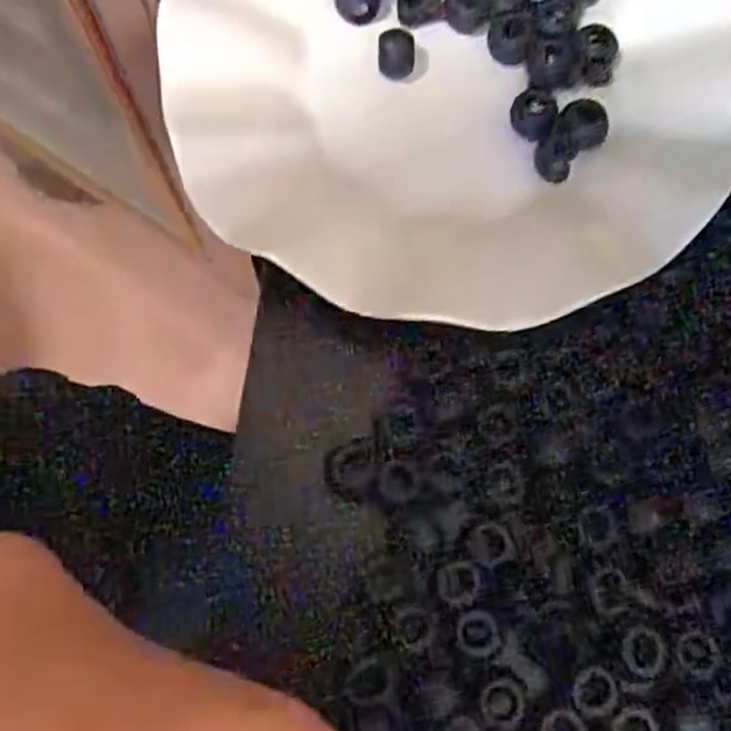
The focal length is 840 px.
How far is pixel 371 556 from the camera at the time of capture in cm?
22.7

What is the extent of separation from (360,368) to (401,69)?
109 millimetres

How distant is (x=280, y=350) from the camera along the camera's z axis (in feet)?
0.75

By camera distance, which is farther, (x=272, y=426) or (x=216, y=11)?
(x=216, y=11)

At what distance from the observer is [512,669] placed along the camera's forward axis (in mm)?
221

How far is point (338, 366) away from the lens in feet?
0.75

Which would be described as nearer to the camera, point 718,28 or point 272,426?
point 272,426

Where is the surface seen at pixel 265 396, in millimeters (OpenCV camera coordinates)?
(-27, 8, 227)

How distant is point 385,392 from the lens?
0.758 ft

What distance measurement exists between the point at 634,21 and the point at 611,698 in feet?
0.69

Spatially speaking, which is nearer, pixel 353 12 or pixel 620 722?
pixel 620 722

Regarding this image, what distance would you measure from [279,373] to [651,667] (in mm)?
123

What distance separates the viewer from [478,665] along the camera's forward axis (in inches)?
8.72

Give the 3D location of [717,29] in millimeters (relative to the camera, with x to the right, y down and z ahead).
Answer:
(115, -110, 261)

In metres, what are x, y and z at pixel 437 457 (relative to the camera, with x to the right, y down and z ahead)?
(0.020, 0.025, 0.231)

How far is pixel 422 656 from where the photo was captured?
0.728ft

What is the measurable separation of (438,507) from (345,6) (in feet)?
0.57

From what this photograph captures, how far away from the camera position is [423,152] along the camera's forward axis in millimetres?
263

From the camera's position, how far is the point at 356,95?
27.0 cm

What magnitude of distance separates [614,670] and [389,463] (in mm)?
78

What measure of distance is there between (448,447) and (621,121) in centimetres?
12.0
